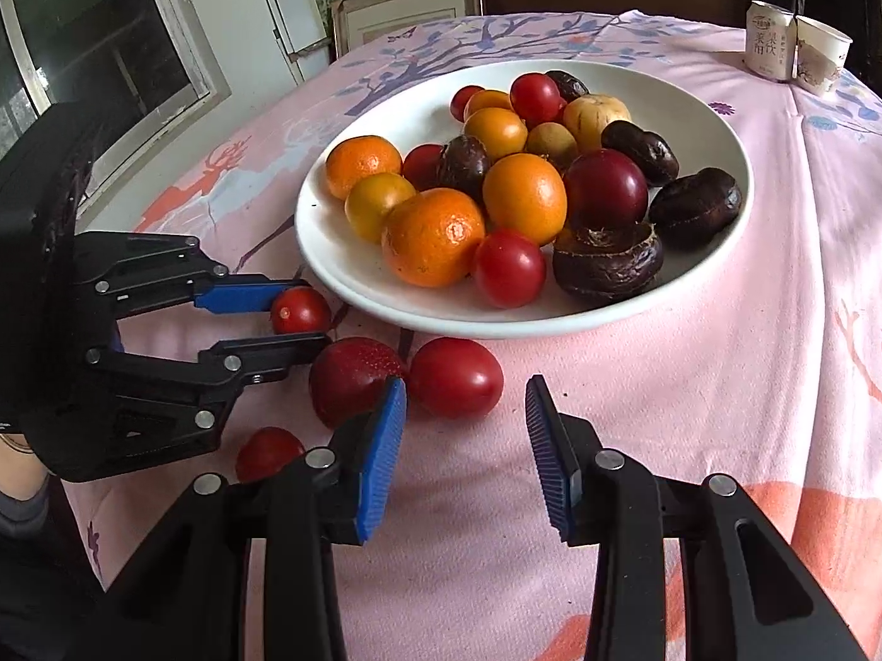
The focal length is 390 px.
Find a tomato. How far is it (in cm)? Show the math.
Position in the image: (455, 377)
Edges: (409, 373), (503, 384)
Apparent size = √((503 - 409)² + (384 - 373)²) = 95 px
Actual size ≈ 3.3 cm
Distance = focal length · actual size / apparent size = 390 · 3.3 / 95 = 13.5 cm
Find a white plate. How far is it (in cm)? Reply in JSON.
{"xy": [409, 119], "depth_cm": 27.5}
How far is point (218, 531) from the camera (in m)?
0.05
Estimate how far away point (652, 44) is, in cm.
37.7
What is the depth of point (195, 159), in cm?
101.7
